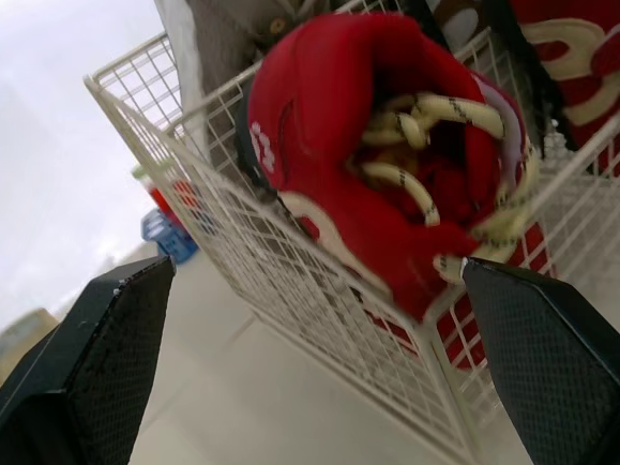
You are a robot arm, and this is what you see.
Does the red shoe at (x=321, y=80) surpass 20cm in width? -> no
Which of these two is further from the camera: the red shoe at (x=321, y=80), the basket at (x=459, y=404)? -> the basket
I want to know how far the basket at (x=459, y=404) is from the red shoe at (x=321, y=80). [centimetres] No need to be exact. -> around 13cm
